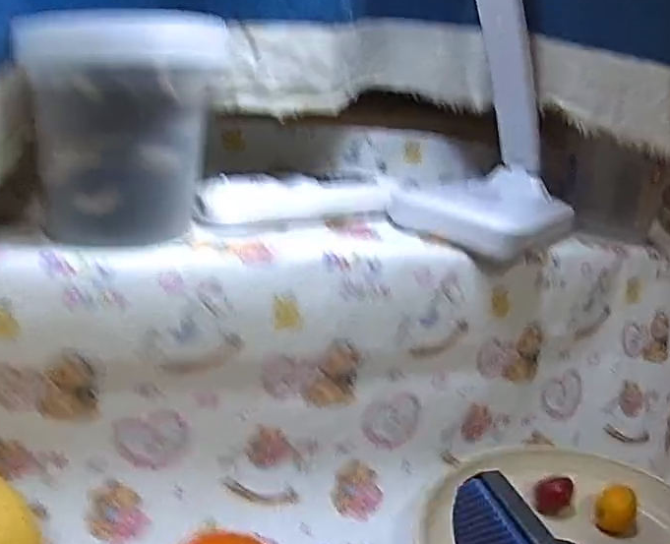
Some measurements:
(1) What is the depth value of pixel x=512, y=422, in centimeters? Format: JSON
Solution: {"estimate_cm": 37.3}
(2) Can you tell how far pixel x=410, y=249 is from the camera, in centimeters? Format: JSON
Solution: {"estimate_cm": 32.5}
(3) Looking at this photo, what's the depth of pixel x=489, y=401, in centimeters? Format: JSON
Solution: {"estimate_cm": 36.2}
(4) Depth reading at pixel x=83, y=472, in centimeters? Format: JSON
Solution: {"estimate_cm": 27.0}
